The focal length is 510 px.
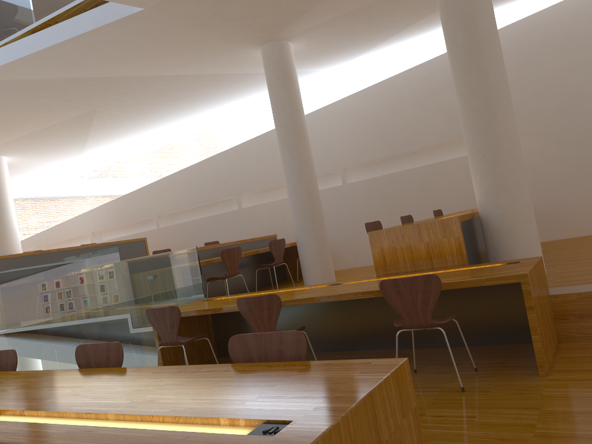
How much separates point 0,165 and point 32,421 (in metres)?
10.3

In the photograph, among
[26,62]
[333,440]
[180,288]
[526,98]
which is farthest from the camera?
[526,98]

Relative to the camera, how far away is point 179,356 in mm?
4776

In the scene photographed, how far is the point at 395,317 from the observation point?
13.7 ft

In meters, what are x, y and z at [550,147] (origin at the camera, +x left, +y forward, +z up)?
(-3.38, 6.82, 0.99)

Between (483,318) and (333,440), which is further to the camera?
(483,318)

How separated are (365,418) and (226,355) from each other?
157 inches

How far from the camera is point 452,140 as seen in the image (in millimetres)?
7505

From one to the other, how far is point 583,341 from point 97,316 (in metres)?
3.70

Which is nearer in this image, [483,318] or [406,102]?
[483,318]

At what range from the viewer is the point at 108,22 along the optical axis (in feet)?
18.4

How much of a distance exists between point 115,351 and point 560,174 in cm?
621

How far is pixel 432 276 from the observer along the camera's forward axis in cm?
301

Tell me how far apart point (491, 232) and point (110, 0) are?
4.17 m

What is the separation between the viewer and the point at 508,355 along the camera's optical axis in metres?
3.49

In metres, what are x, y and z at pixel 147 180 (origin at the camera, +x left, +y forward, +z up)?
(3.17, 10.95, 0.89)

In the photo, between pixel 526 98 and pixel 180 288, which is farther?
pixel 526 98

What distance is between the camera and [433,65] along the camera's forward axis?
7.53 m

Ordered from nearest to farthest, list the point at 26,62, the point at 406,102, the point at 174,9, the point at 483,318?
1. the point at 483,318
2. the point at 174,9
3. the point at 26,62
4. the point at 406,102

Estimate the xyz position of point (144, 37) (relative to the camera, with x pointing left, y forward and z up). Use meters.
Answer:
(1.80, 6.10, 2.20)

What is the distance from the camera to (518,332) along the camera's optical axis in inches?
146

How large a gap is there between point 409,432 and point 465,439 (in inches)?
38.0

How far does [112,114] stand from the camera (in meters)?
8.88
